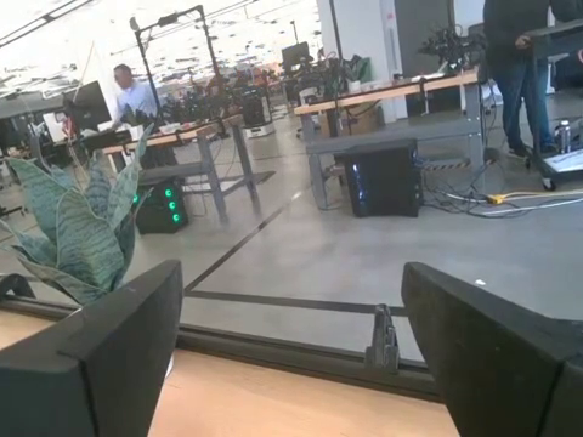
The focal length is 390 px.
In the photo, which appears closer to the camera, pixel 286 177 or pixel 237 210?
pixel 237 210

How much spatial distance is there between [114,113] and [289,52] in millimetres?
1695

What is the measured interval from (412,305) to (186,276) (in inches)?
97.90

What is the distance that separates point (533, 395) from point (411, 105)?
3.142m

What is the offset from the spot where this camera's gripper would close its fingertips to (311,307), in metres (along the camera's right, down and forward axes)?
(0.089, 0.404, 1.780)

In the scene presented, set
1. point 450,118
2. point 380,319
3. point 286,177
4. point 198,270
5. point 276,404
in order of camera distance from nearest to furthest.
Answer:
point 276,404 < point 380,319 < point 198,270 < point 450,118 < point 286,177

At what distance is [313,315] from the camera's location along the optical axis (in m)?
1.836

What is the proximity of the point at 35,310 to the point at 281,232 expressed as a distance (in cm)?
230.1

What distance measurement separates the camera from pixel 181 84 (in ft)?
11.543

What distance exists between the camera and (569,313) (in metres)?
1.553

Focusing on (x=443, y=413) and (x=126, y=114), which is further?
(x=126, y=114)

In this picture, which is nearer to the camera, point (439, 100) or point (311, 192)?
point (439, 100)

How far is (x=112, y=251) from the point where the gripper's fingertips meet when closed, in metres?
0.256

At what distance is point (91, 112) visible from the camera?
3.447 metres

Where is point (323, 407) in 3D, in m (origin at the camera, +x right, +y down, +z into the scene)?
(0.024, 0.144, 0.304)

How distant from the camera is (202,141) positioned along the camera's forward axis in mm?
3063

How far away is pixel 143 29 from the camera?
350.4cm

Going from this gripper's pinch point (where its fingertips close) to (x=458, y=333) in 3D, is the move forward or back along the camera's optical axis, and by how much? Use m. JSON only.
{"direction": "back", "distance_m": 0.026}

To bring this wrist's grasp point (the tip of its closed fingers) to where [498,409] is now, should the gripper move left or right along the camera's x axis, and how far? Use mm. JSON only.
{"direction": "right", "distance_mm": 34}

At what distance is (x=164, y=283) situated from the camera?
90 mm

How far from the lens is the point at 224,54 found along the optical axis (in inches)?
141.55

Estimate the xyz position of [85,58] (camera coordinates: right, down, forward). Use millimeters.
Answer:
(-1952, -1515, 3617)

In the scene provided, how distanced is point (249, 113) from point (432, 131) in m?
1.701

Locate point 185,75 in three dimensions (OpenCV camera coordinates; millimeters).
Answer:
(-972, -1302, 3558)

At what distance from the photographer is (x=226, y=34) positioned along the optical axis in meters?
3.549

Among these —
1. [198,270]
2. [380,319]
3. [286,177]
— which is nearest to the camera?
[380,319]

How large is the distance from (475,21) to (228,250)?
261.3 centimetres
